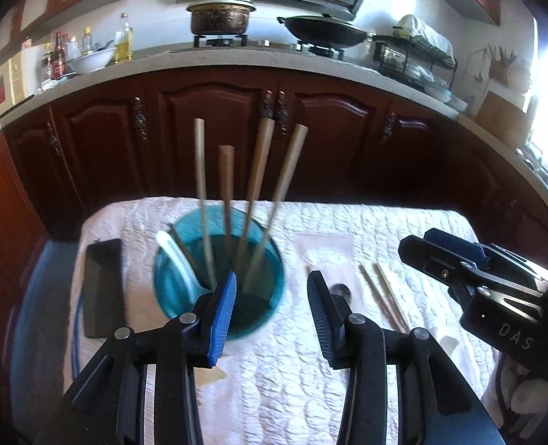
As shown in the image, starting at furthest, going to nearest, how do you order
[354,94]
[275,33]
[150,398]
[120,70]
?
[275,33] → [354,94] → [120,70] → [150,398]

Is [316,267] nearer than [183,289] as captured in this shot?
No

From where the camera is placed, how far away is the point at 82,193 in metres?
0.661

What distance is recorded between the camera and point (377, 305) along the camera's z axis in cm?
30.5

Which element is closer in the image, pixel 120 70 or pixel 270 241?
pixel 270 241

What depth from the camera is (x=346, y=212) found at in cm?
37.4

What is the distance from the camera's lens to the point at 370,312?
0.971ft

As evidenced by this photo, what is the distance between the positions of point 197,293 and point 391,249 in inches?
13.27

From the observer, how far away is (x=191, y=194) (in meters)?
0.782

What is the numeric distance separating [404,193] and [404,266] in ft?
2.332

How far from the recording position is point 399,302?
12.22 inches

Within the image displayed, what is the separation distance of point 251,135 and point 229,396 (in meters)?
0.667

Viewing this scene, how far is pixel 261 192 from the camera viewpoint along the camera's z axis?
32.59 inches

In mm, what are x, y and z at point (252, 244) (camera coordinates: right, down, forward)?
(-22, 22, 223)

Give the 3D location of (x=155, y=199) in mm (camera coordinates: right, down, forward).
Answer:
(-199, -39, 338)

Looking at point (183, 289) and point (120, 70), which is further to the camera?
point (120, 70)

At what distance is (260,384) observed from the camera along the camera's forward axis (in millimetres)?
213

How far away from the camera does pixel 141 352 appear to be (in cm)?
6.2

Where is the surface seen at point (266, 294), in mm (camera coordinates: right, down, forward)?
(-7, 67, 200)

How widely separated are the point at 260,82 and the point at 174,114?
271 mm

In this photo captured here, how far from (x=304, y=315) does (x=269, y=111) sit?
569mm

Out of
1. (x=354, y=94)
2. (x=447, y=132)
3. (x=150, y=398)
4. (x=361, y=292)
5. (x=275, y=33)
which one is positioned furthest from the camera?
(x=275, y=33)

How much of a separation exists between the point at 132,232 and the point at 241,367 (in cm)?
26.1
